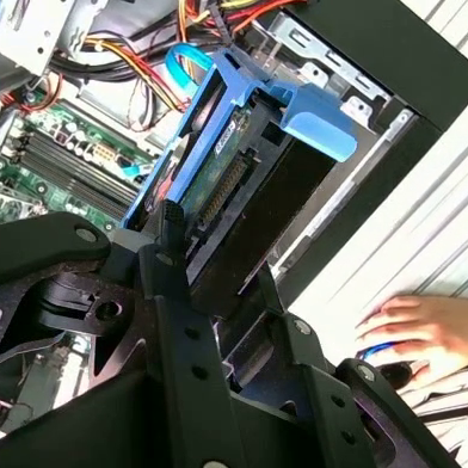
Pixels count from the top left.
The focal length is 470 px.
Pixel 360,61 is 0.0 cm above the table.
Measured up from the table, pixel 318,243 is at 0.0 cm.
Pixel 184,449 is 24.5 cm above the table.
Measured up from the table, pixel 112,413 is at 23.6 cm.
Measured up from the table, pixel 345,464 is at 23.5 cm.
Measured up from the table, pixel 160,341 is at 22.1 cm.
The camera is 29.1 cm above the table.
